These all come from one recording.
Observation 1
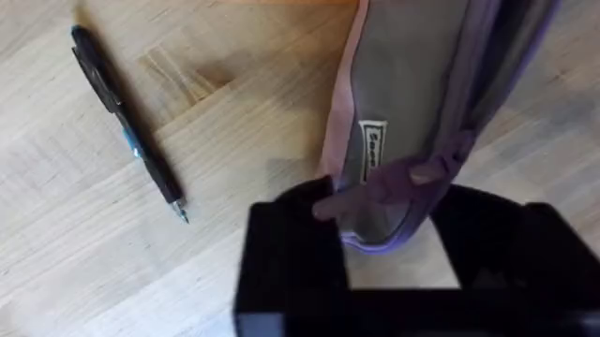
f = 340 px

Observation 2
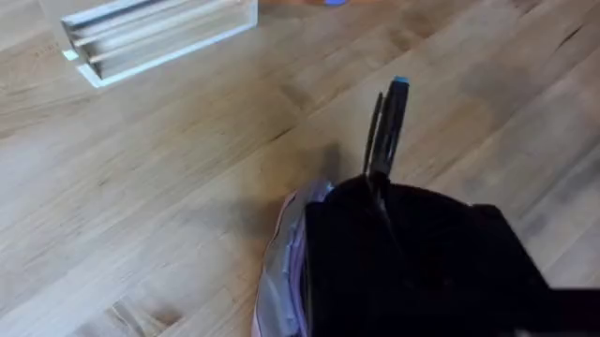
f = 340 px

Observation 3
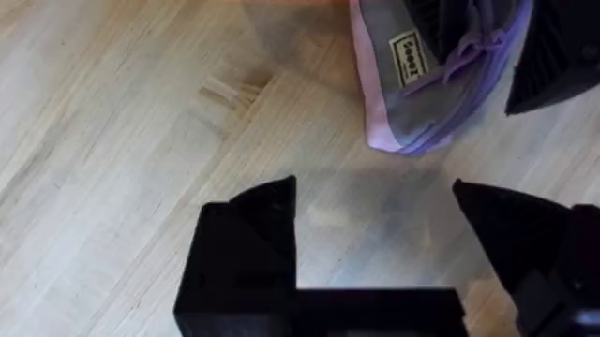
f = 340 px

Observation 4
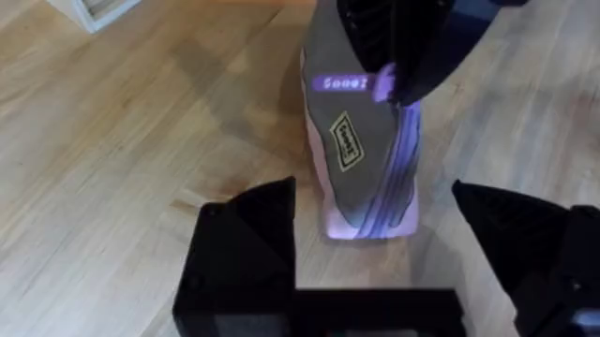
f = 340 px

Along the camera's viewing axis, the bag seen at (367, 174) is 0.222 m out.
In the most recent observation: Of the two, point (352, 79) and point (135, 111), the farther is point (135, 111).
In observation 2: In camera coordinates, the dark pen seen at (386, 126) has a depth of 0.186 m.
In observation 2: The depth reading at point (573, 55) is 0.439 m.
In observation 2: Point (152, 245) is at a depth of 0.316 m.
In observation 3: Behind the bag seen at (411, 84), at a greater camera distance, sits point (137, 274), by 0.063 m.
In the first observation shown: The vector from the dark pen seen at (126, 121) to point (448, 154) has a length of 0.203 m.
